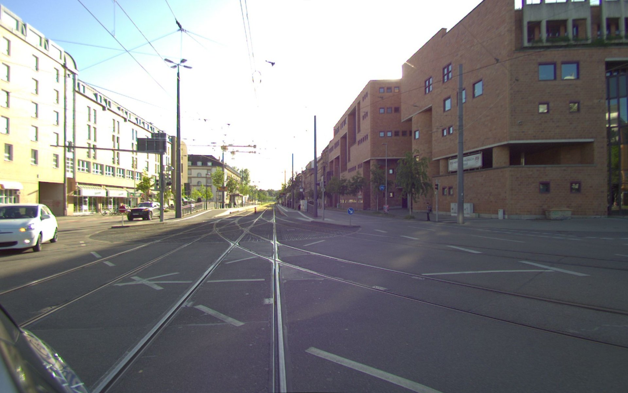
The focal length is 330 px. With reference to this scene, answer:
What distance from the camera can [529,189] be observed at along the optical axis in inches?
1090

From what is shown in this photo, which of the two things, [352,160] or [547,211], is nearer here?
[547,211]

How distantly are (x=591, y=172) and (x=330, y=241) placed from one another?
28.3 metres

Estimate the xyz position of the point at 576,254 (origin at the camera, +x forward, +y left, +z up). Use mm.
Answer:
(8116, -6661, -1420)

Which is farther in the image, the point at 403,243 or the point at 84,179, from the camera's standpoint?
the point at 84,179

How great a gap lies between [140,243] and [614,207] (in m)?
35.0

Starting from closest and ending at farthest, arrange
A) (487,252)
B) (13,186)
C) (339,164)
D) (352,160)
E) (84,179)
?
(487,252)
(13,186)
(84,179)
(352,160)
(339,164)

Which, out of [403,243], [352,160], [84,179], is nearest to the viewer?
[403,243]

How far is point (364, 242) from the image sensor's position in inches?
402

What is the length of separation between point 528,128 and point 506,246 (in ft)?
76.9

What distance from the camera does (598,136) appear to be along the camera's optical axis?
27087 mm

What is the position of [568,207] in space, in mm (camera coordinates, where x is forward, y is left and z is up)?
(25976, -20660, -896)

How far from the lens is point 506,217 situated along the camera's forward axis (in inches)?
1111

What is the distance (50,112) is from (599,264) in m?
53.8

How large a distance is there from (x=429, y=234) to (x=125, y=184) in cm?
6396

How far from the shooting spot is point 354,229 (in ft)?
51.6

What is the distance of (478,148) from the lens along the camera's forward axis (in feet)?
104

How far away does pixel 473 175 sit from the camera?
106 ft

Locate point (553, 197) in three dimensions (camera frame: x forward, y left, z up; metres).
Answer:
(27.42, -20.54, -0.20)

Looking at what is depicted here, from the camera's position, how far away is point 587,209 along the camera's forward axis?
27053 mm

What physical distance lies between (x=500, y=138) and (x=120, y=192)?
59.9 metres

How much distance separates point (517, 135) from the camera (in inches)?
1098

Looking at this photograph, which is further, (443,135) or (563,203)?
(443,135)
